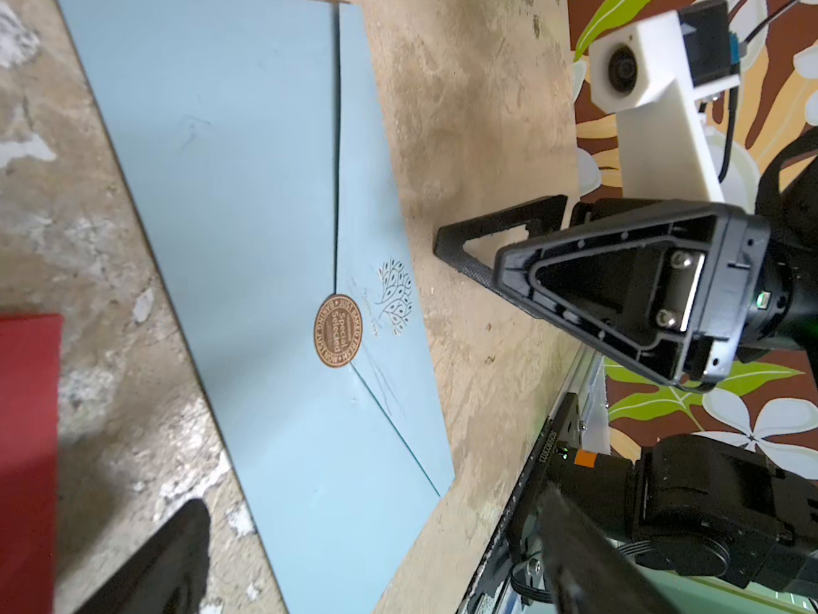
Moving the envelope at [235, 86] the least distance sideways to touch a side border, which border, left or right, would it touch?
left

Would a small pan to the right move the envelope closer to the edge of the picture?
yes

